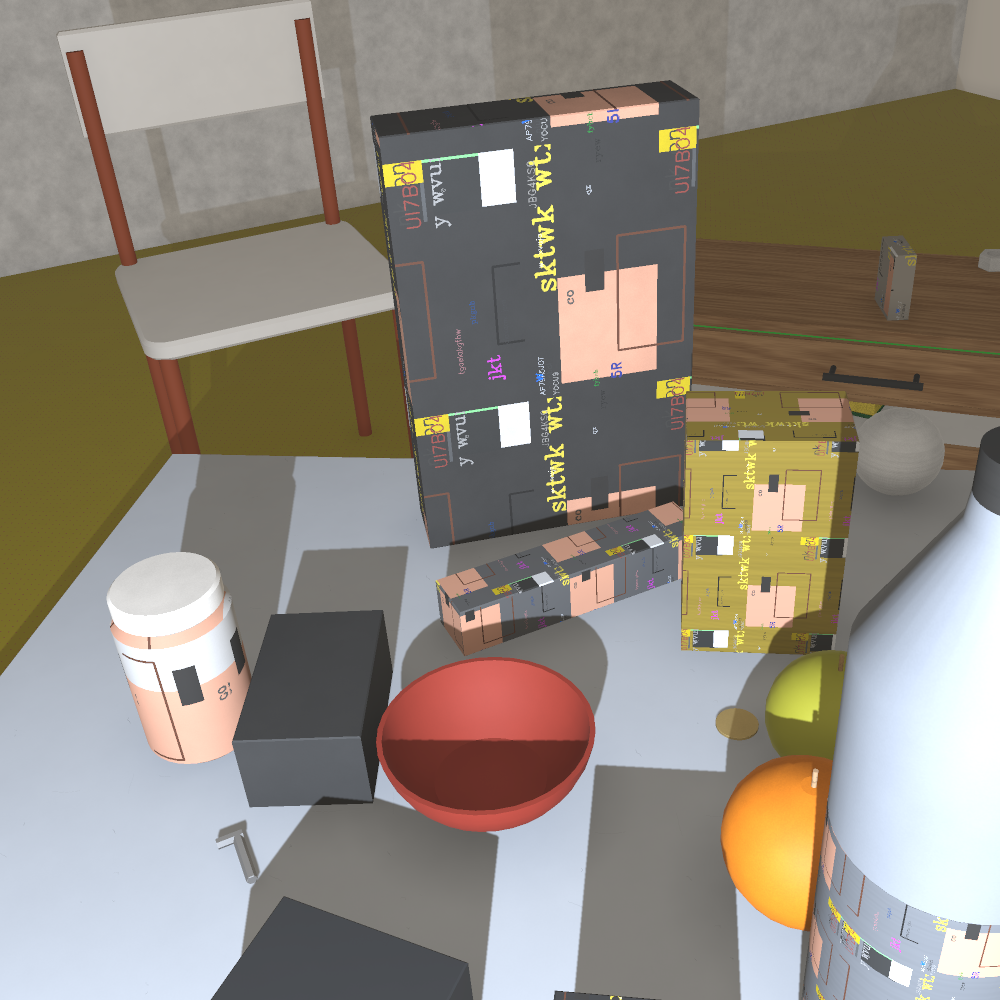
Question: how far away is the coin at pixel (737, 724) from the camera in this shot
Measure in centimeters.
Answer: 66.1

Question: Determine the distance from the hex key at pixel (241, 853) to the coin at pixel (737, 724). Measure in centimeters.
Answer: 29.3

Question: Given the point at (645, 362) and the hex key at pixel (241, 853), return the one closer to the camera.
Answer: hex key at pixel (241, 853)

Question: Is the box at pixel (765, 519) out past 90 centimeters from the camera? Reply YES or NO.
Answer: NO.

Question: From this vantage point, how far off is the point at (630, 574) in centimeters?
Answer: 76.2

Question: Depth reading at the point at (182, 744) in centimeters?
Answer: 65.0

Question: Say whether the point at (666, 455) sits closer to the lens than the point at (263, 202) does. Reply YES or NO.
Answer: YES.

